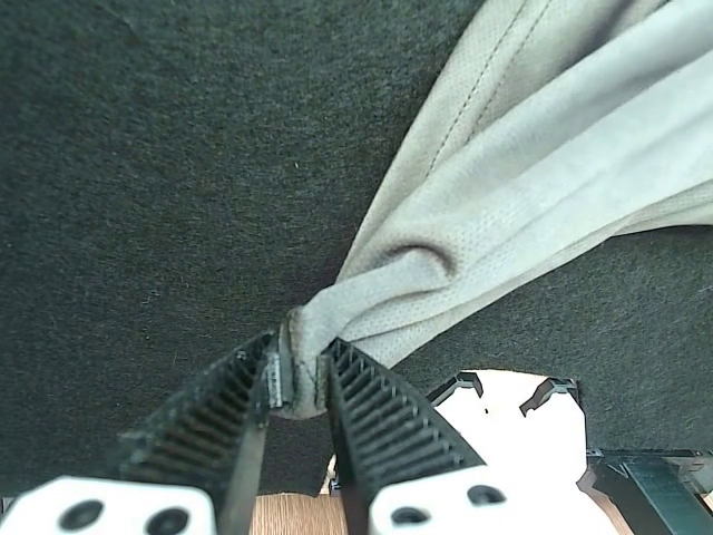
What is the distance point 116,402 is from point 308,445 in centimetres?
8.1

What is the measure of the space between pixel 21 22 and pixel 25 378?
0.406ft

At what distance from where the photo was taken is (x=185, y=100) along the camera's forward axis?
0.491 ft

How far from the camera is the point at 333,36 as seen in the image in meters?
0.146

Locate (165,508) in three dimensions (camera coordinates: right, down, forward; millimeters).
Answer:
(-24, 34, 70)

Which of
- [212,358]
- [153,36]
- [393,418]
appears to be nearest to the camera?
[393,418]

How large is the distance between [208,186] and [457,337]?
11.5cm

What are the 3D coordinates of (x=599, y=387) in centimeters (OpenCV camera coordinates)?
(11.9, 5.9, 23.8)

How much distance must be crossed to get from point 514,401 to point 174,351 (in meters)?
0.148

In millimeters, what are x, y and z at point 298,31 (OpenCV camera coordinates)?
(-13, -65, 145)

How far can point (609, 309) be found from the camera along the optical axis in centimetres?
21.5

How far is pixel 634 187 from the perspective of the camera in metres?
0.160

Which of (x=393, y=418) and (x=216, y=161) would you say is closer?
(x=393, y=418)

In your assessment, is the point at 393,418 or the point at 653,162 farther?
the point at 653,162

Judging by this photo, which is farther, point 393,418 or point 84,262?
point 84,262

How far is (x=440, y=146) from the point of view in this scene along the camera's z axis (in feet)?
0.517

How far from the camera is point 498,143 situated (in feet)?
0.486

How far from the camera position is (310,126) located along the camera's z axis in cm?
15.8

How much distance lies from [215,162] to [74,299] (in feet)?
0.232

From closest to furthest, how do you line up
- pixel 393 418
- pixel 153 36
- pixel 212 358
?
pixel 393 418, pixel 153 36, pixel 212 358

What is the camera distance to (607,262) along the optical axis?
7.96 inches

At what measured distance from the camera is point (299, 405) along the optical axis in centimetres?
13.3

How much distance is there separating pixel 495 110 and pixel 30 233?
0.151 metres
